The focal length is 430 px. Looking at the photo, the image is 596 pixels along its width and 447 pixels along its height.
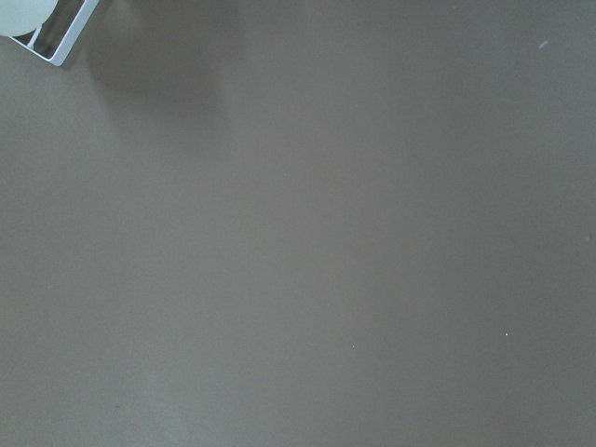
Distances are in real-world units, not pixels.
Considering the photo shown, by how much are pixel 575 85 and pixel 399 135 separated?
0.152m

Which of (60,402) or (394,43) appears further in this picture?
(60,402)

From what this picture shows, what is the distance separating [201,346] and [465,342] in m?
0.232

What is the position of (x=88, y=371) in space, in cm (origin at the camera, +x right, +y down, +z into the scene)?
(-19.1, 13.3, 39.5)

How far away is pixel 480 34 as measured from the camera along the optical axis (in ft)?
1.193

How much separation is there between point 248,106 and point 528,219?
259 millimetres

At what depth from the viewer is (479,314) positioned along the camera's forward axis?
0.375 metres

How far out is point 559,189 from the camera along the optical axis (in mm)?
367

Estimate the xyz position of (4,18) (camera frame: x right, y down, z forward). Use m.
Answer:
(-0.198, -0.140, 0.289)

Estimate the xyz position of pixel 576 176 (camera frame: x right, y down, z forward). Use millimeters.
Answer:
(236, -42, 365)

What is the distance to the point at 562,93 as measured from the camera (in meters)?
0.363

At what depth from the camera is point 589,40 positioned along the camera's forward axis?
36.0cm

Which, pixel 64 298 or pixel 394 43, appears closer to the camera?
pixel 394 43

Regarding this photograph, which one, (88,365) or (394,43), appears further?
(88,365)

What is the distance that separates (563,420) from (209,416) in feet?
1.025

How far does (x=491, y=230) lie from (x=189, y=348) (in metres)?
0.284

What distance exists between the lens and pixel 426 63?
367mm

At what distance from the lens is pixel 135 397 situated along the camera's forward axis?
394mm

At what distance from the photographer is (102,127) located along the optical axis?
0.384m

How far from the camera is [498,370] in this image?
37.6 cm

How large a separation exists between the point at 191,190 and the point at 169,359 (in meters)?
0.154
